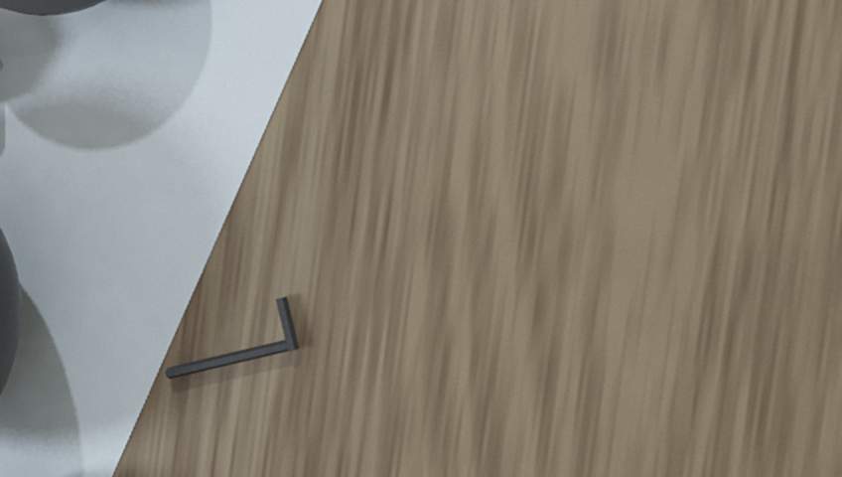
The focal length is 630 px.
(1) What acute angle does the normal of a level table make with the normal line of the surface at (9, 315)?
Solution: 76 deg
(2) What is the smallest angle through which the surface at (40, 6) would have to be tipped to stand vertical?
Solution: 90 deg
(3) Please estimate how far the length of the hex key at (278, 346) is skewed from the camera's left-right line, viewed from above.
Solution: 14 deg
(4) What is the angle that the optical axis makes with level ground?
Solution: 82 deg
